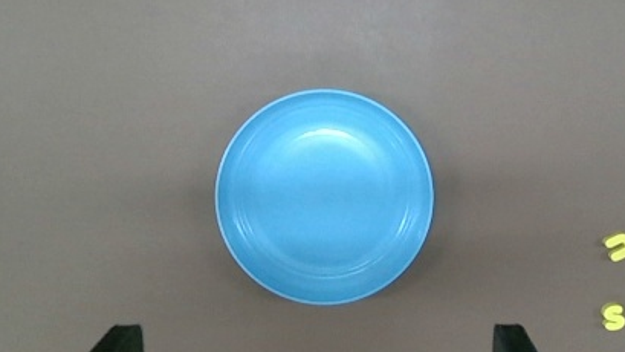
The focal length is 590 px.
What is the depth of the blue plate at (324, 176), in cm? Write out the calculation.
Actual size: about 19.8 cm
Opposite edges: (216, 197), (433, 197)
Size in pixels = 433 - 216 = 217 px
Depth = focal length * actual size / size in pixels = 590 * 19.8 / 217 = 53.8 cm
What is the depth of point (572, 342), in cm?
57.4
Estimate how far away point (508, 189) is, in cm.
56.6
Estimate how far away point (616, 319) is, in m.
0.569
